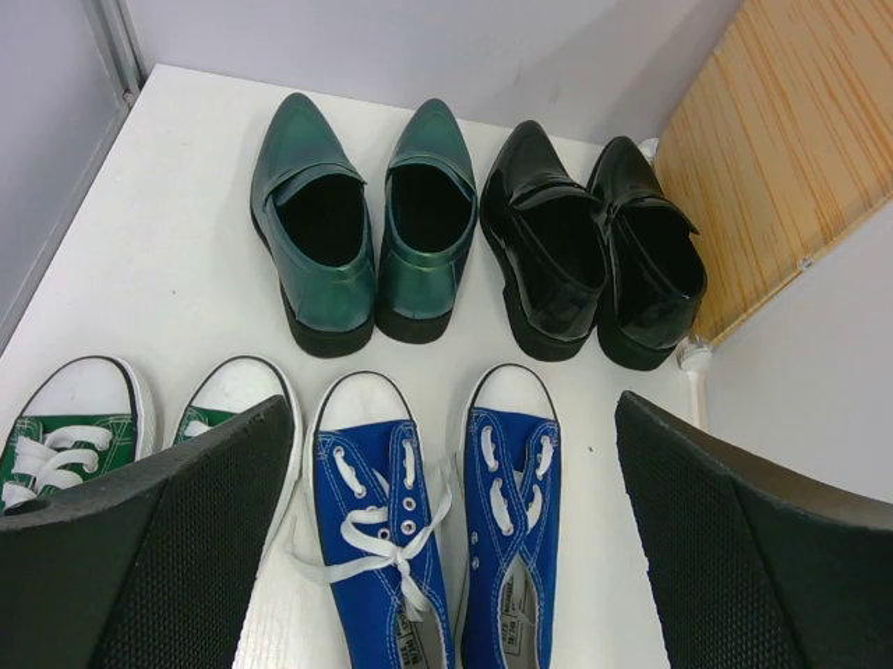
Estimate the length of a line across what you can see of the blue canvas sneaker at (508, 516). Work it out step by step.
Actual size ≈ 6.9 cm
Edge pixels: (466, 515), (558, 518)
Size in pixels = √((558 - 466)² + (518 - 515)²) = 92 px
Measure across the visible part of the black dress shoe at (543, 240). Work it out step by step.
Actual size ≈ 10.2 cm
Edge pixels: (495, 255), (594, 226)
Size in pixels = √((594 - 495)² + (255 - 226)²) = 103 px
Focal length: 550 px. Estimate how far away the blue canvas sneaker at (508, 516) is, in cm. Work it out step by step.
Depth = focal length × actual size / size in pixels = 550 × 6.9 / 92 = 41.2 cm
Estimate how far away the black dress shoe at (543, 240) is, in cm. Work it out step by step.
Depth = focal length × actual size / size in pixels = 550 × 10.2 / 103 = 54.5 cm
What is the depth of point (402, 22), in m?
0.583
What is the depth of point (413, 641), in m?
0.334
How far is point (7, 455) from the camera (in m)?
0.352
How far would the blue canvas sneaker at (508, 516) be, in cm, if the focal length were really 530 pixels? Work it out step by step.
Depth = focal length × actual size / size in pixels = 530 × 6.9 / 92 = 39.8 cm
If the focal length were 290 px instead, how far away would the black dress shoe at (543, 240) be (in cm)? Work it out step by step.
Depth = focal length × actual size / size in pixels = 290 × 10.2 / 103 = 28.7 cm
